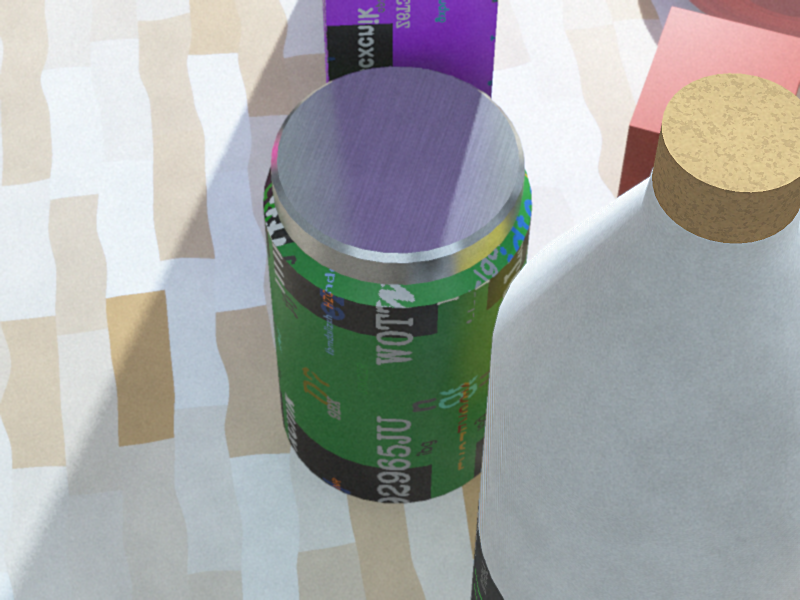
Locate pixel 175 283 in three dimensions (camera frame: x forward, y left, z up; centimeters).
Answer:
(71.3, 8.8, 0.6)

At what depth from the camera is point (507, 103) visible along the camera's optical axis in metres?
0.768

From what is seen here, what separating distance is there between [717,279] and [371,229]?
0.639ft

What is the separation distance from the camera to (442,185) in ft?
1.814

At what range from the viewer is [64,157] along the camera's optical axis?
2.458 ft

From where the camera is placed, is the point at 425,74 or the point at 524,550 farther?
the point at 425,74

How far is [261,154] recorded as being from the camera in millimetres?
751

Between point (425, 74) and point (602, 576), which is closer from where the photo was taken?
point (602, 576)

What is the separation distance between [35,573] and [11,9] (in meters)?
0.276

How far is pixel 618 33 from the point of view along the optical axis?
0.791 m

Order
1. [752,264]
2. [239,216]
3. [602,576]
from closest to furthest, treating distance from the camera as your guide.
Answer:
[752,264] → [602,576] → [239,216]

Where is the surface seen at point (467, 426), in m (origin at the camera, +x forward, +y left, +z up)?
(0.621, -0.023, -0.043)

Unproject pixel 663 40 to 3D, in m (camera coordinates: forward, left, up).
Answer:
(0.707, -0.102, 0.100)

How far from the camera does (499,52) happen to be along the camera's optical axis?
2.574ft

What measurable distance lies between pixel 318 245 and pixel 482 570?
119mm

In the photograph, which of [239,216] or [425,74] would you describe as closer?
[425,74]

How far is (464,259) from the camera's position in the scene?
546 millimetres

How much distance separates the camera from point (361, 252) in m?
0.539

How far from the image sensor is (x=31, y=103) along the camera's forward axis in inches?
30.17

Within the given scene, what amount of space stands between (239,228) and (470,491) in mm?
149

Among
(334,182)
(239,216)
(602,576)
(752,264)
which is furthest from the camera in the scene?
(239,216)
